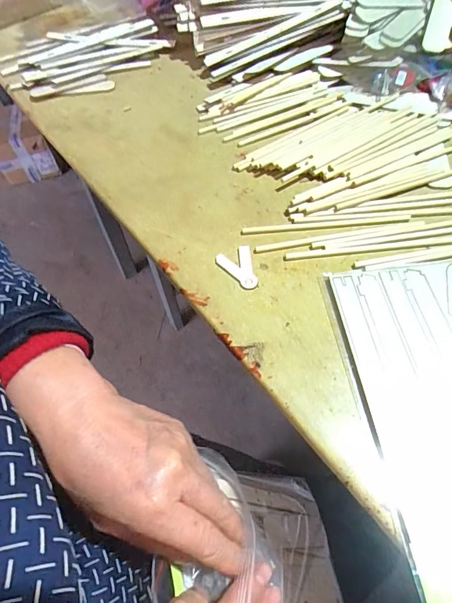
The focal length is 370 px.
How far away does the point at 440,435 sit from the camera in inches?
9.01

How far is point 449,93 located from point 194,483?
491 millimetres

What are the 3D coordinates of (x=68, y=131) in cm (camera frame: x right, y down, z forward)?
(-19.4, -20.9, 45.9)

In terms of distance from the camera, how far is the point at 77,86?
19.95 inches

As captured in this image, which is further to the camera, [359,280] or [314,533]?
[314,533]

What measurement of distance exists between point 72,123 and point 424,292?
44.7 centimetres

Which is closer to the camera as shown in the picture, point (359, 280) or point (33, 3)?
point (359, 280)

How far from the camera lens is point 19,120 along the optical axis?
1379mm

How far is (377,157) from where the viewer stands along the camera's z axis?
0.370 m

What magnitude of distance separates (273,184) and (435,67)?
27.1 cm

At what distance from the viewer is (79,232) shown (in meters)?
1.454

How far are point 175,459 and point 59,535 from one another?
8.5 centimetres

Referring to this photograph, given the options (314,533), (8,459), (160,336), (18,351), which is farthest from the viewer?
(160,336)

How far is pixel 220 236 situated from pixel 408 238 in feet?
0.533

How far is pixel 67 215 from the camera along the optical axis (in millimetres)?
1473

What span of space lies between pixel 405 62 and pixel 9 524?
585 millimetres

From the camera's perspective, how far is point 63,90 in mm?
502

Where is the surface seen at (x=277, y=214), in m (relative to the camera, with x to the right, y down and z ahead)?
(0.049, -0.082, 0.351)

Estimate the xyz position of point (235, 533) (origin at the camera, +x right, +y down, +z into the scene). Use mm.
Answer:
(6, 153, 246)

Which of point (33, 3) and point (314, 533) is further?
point (33, 3)

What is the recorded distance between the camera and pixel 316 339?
27.4 cm

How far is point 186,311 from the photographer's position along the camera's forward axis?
3.406 ft

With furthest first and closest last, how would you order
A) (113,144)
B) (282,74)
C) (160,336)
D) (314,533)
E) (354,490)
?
(160,336)
(282,74)
(113,144)
(314,533)
(354,490)
